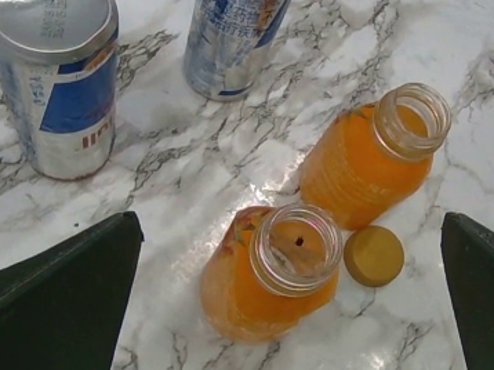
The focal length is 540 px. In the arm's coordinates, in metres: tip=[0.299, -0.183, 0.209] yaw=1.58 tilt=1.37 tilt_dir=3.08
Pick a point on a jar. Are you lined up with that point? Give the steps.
Jar: pixel (370, 159)
Spot straight below the gripper: (200, 339)
Gap right in the image ≈ 0.074 m
Gap up in the image ≈ 0.083 m
Image right, in the arm's axes = (cos(yaw), sin(yaw)) = (cos(1.58), sin(1.58)) = (-0.009, 1.000)
Image up, in the arm's axes = (-sin(yaw), cos(yaw)) = (-1.000, -0.009)
Move = gap right · image right + gap up · image up = 0.074 · (-0.009, 1.000) + 0.083 · (-1.000, -0.009) = (-0.084, 0.073) m
New position = tip + move = (0.299, -0.183) + (-0.084, 0.073) = (0.215, -0.110) m
Length of the move = √((-0.084)² + 0.073²) = 0.111 m
Lined up (within 0.02 m)? 0.111 ≥ 0.02, so no
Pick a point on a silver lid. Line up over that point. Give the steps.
Silver lid: pixel (48, 13)
Spot straight below the gripper: (200, 339)
Gap right in the image ≈ -0.086 m
Gap up in the image ≈ 0.099 m
Image right, in the arm's axes = (cos(yaw), sin(yaw)) = (cos(1.58), sin(1.58)) = (-0.009, 1.000)
Image up, in the arm's axes = (-sin(yaw), cos(yaw)) = (-1.000, -0.009)
Move = gap right · image right + gap up · image up = -0.086 · (-0.009, 1.000) + 0.099 · (-1.000, -0.009) = (-0.098, -0.087) m
New position = tip + move = (0.299, -0.183) + (-0.098, -0.087) = (0.201, -0.270) m
Length of the move = √((-0.098)² + (-0.087)²) = 0.131 m
Already lined up (within 0.02 m)? 0.131 ≥ 0.02, so no
